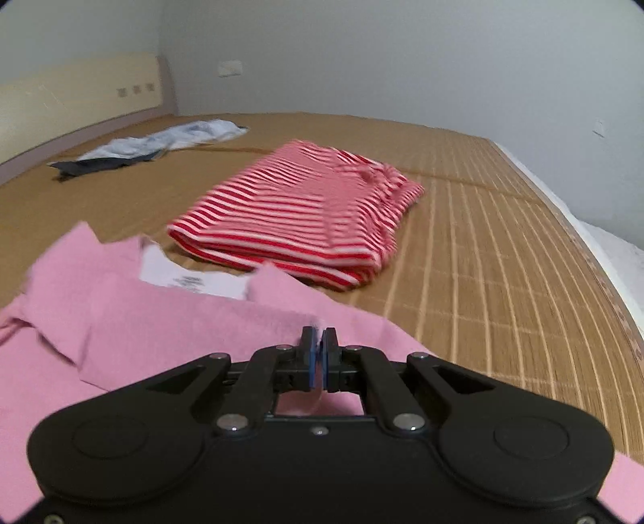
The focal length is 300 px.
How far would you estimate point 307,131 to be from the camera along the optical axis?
93.7 centimetres

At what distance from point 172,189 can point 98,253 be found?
0.233 m

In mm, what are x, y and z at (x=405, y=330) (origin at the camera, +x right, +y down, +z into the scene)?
(64, 48, 216)

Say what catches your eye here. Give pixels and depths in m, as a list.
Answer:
- pink garment (169, 323): 0.210 m
- white label (189, 278): 0.262 m
- folded red-and-white striped shirt (306, 214): 0.295 m

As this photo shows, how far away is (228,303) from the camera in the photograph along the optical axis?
0.732ft

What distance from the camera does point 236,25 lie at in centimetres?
133.3

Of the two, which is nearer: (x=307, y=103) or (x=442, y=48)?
(x=442, y=48)

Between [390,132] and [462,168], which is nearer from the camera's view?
[462,168]

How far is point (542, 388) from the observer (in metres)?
0.161

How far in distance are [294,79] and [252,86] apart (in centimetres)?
27.9

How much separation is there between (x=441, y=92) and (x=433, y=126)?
0.606ft

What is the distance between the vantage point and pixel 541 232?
370 millimetres

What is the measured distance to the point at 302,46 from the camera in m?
1.311

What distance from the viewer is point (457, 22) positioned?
0.968 m

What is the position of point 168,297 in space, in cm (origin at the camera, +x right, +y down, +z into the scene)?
(-12.9, 2.7, 23.3)

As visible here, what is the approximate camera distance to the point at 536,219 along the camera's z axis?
1.344 feet

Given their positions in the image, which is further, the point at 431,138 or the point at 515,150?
the point at 515,150

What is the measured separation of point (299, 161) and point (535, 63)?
1442 mm
